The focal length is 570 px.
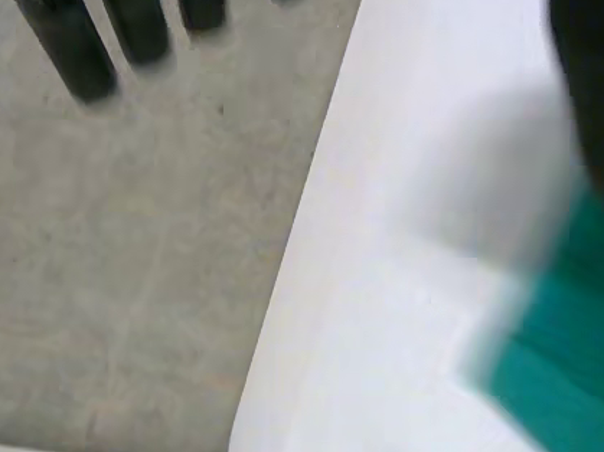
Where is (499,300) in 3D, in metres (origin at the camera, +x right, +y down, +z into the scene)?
(0.078, 0.029, 0.227)

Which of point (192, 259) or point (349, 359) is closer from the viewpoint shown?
point (349, 359)

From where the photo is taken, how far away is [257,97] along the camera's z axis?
54.0cm

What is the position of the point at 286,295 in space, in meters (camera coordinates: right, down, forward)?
(-0.015, 0.064, 0.525)

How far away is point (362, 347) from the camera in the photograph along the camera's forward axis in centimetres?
33.7

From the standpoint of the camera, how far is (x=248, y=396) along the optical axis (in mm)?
564

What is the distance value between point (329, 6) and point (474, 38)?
0.907 feet

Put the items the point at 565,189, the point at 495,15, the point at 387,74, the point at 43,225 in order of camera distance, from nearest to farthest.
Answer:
the point at 565,189 → the point at 495,15 → the point at 387,74 → the point at 43,225

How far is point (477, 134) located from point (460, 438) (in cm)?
13.6

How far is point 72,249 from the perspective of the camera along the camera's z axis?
0.524 m

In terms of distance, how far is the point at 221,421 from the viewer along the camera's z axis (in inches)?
23.37

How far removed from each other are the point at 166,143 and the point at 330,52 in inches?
7.19

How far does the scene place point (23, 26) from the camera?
478 millimetres

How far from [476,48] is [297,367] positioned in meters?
0.268

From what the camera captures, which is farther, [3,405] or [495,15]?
[3,405]

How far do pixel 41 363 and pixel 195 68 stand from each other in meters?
0.315

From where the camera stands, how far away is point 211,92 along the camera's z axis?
52.8cm

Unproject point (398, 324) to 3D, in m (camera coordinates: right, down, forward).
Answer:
(0.051, 0.052, 0.303)

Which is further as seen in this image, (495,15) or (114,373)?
(114,373)

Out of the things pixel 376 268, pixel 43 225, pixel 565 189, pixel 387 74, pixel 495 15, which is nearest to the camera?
pixel 565 189

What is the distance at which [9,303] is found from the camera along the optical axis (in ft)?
1.706

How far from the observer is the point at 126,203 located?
529 mm

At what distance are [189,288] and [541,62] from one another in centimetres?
40.8
